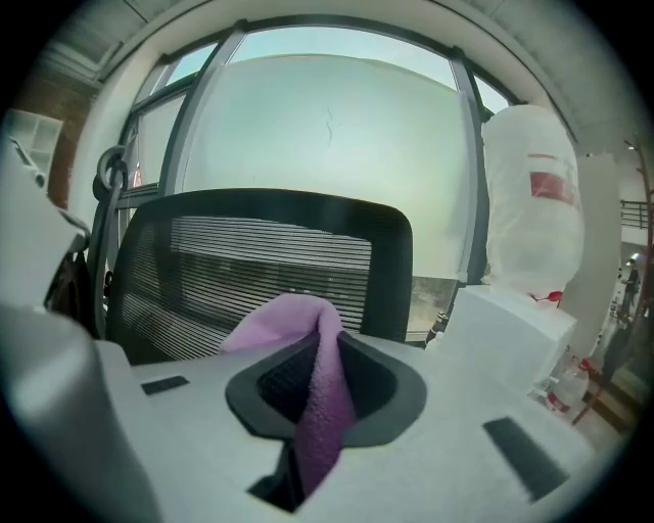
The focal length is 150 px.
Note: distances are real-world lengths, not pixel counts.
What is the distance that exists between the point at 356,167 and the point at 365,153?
8.3 cm

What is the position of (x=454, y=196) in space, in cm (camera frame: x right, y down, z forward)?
(67.2, -32.8, 65.8)

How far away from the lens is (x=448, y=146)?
0.607m

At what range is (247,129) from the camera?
1.966 ft

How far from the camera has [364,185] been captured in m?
0.655

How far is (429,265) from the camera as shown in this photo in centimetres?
72.5

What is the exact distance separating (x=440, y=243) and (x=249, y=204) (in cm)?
86.7

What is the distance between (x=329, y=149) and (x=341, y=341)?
30.21 inches

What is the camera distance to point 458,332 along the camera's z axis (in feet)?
1.072

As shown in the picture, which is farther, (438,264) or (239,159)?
(438,264)

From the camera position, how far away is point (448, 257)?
2.358ft

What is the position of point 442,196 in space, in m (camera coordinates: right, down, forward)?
(0.592, -0.317, 0.660)

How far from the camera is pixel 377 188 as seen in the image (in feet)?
2.156

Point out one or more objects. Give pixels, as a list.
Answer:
- cloth (319, 393)

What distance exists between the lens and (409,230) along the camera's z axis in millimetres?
146

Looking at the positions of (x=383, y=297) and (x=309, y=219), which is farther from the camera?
(x=309, y=219)

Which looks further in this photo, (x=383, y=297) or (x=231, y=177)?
(x=231, y=177)

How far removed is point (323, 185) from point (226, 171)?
508mm
